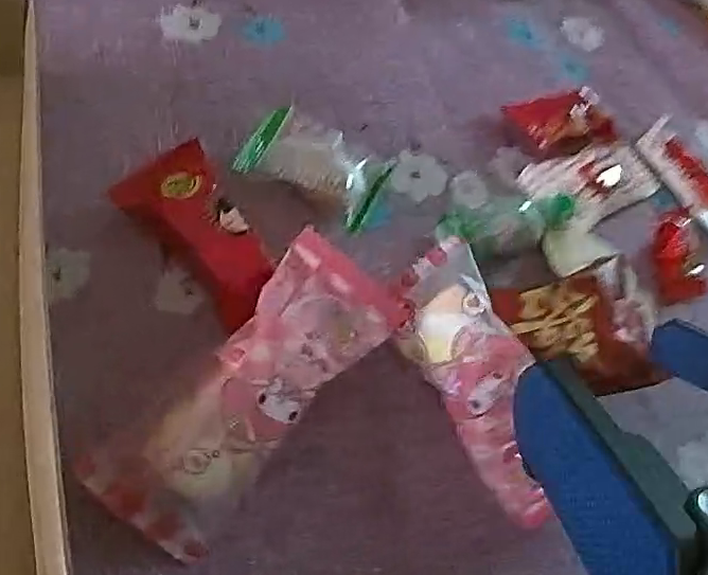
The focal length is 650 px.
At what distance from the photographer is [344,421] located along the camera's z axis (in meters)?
0.196

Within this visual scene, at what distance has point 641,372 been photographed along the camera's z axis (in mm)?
215

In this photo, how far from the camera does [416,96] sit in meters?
0.270

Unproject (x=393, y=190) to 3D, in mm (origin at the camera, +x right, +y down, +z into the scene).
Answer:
(15, -36, 243)

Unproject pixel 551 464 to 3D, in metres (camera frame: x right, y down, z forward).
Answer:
(0.034, 0.031, 0.106)

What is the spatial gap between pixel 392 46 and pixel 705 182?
0.580 ft

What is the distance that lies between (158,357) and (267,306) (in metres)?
0.038

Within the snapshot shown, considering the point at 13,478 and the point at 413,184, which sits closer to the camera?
the point at 13,478

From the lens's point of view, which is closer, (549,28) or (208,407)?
(208,407)

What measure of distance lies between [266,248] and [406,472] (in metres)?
0.085

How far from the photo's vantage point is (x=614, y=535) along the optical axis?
86 millimetres

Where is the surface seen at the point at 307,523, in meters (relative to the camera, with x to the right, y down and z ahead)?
(-0.011, 0.067, 0.177)

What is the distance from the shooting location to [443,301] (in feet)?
0.683

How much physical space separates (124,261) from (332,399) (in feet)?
0.252

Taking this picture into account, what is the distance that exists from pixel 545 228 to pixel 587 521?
170 mm

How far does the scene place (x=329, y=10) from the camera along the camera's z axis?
0.915ft

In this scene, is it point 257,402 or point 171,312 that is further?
point 171,312

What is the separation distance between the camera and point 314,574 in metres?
0.171

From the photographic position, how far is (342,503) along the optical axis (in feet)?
0.602

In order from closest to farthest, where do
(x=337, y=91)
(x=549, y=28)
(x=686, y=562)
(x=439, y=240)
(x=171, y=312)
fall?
(x=686, y=562)
(x=171, y=312)
(x=439, y=240)
(x=337, y=91)
(x=549, y=28)

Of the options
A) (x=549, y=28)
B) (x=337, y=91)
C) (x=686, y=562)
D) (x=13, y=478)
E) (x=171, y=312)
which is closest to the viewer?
(x=686, y=562)

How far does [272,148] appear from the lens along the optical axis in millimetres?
219

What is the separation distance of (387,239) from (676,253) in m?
0.138
